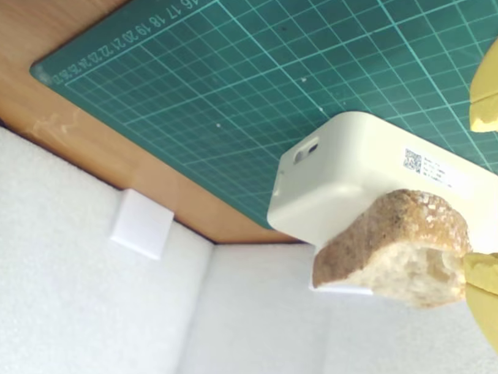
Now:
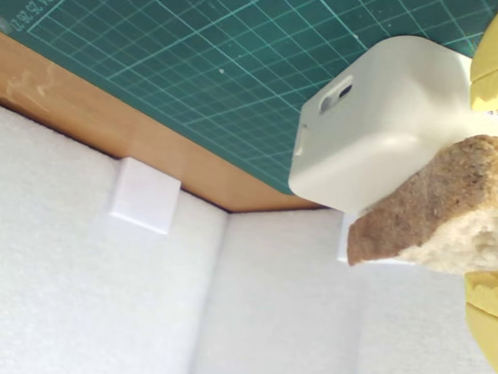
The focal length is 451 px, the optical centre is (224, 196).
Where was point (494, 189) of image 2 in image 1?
[408, 228]
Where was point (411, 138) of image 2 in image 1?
[357, 188]
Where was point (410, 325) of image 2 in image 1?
[367, 346]
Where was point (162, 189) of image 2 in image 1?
[157, 219]
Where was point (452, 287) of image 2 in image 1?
[400, 313]
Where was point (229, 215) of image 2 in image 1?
[215, 246]
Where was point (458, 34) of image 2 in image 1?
[394, 113]
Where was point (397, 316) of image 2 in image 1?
[357, 338]
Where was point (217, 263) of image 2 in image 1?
[203, 290]
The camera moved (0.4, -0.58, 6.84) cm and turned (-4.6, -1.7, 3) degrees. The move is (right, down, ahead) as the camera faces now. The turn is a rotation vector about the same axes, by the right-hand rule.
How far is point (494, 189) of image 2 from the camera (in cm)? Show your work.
In image 1: (408, 228)
Lens distortion: small
Corrected for the turn = (408, 228) rotated by (4.6, 1.7, -3) degrees = (424, 182)
Disparity in x = 424 - 494 = -70 px
Pixels from centre = 424 - 224 = 200 px
Depth = (focal length * move right - pixels from centre * move ahead) / disparity = (451 * 0.4 - 200 * 6.84) / (-70) = (180.4 - 1368) / (-70) = -1187.6 / (-70) = 17.0 cm
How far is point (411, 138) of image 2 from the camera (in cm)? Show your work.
In image 1: (357, 188)
Lens distortion: small
Corrected for the turn = (357, 188) rotated by (4.6, 1.7, -3) degrees = (371, 144)
Disparity in x = 371 - 411 = -40 px
Pixels from centre = 371 - 224 = 147 px
Depth = (focal length * move right - pixels from centre * move ahead) / disparity = (451 * 0.4 - 147 * 6.84) / (-40) = (180.4 - 1005.48) / (-40) = -825.08 / (-40) = 20.6 cm
